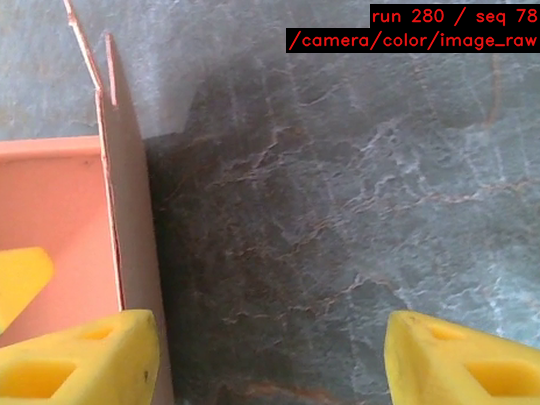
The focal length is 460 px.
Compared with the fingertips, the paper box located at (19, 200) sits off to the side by 12cm to the left.
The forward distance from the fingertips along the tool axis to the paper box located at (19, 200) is 13cm.
